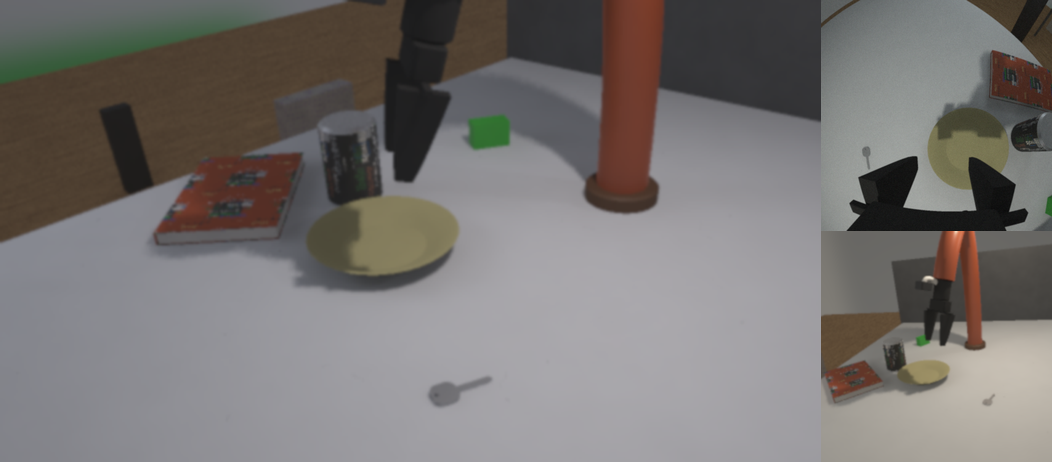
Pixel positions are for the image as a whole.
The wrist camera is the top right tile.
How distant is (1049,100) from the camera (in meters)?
0.27

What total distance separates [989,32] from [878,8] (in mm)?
561

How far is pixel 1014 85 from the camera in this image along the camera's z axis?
286 millimetres

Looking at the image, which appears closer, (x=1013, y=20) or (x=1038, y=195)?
(x=1038, y=195)

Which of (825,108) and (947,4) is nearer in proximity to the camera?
(825,108)

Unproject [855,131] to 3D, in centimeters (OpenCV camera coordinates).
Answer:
(-21.8, 4.2, 30.1)

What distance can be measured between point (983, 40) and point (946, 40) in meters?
0.12

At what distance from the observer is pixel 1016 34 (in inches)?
45.10

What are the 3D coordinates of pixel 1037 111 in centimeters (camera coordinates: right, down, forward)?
(28.3, -1.2, 28.2)

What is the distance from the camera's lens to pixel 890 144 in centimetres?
28.7

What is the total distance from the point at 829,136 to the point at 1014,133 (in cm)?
51.1

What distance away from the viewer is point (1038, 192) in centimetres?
22.6

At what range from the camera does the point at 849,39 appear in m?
0.41

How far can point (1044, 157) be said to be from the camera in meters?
0.25

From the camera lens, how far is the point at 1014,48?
340 millimetres

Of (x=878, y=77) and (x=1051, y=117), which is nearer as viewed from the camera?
(x=1051, y=117)

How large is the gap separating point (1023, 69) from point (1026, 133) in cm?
21.1
